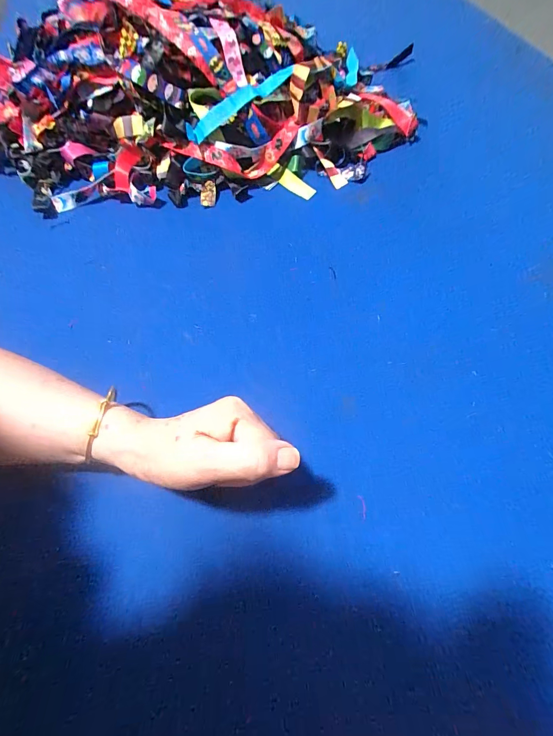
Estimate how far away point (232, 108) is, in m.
0.419
